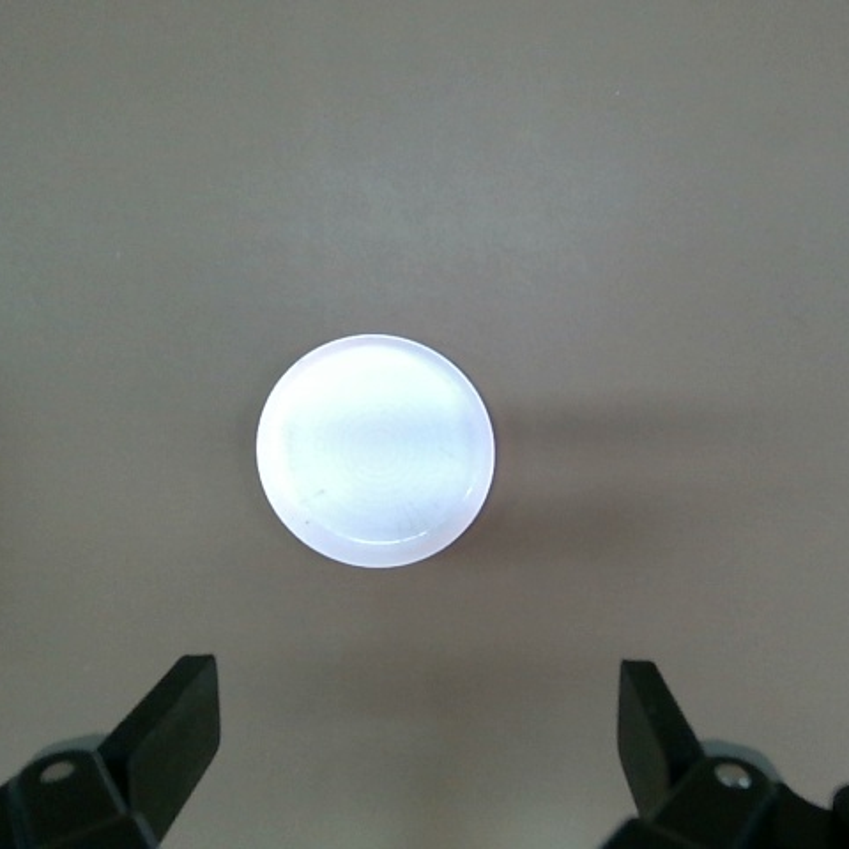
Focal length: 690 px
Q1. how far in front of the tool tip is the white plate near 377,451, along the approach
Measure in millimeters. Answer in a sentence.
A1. Along the tool axis, the white plate near 377,451 sits beyond the tool tip by 386 millimeters.

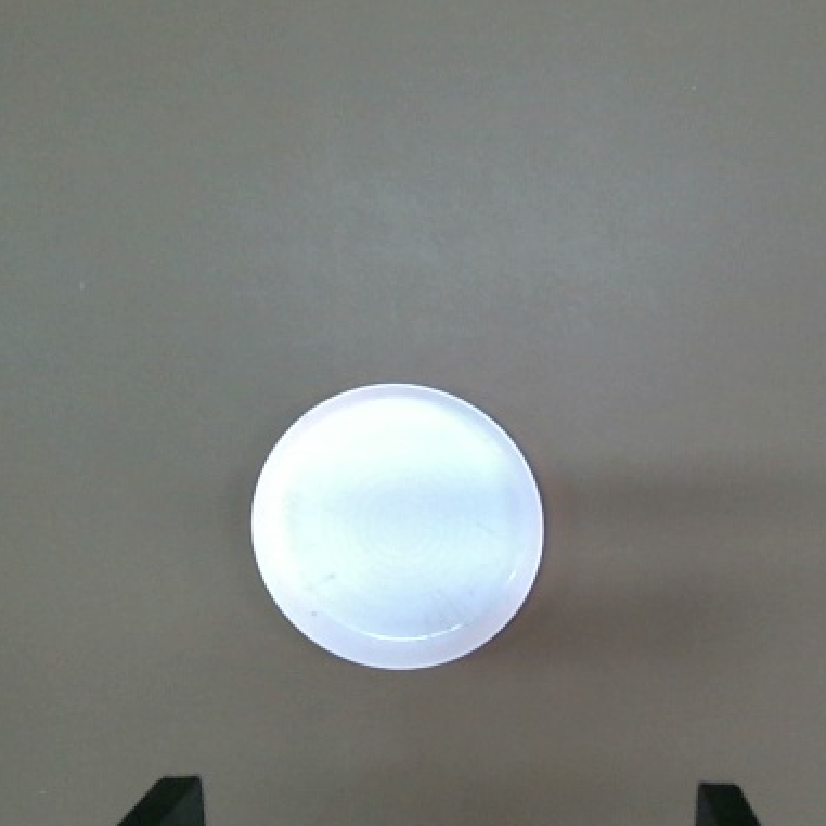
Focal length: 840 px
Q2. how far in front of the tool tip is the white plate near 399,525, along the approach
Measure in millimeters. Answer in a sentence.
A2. Along the tool axis, the white plate near 399,525 sits beyond the tool tip by 386 millimeters.

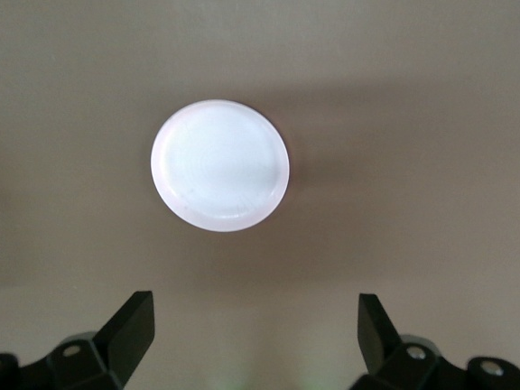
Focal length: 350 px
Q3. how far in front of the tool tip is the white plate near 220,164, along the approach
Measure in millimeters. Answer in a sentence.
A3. Along the tool axis, the white plate near 220,164 sits beyond the tool tip by 326 millimeters.

